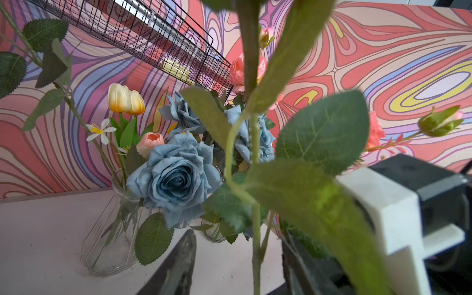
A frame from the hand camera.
Question: What's the approach-axis offset to the blue rose located at (174, 181) from the fingertips?
Answer: 0.071 metres.

Question: What's the approach-axis offset to the pink rose located at (151, 139) from the fingertips?
Answer: 0.125 metres.

Question: Sighting down the gripper, is the blue rose located at (174, 181) within 0.04 metres of that line?
Answer: No.

